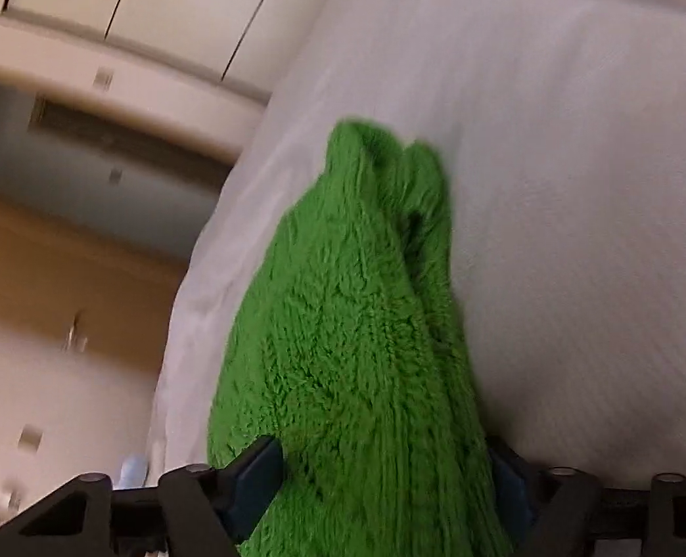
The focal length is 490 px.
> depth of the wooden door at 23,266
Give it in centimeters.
203.8 centimeters
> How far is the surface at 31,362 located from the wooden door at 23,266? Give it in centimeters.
51.6 centimeters
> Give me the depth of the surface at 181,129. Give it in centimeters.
211.9 centimeters
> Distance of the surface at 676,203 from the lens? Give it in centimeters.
9.7 centimeters
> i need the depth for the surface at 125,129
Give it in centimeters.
303.7 centimeters
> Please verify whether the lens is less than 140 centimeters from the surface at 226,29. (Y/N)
N
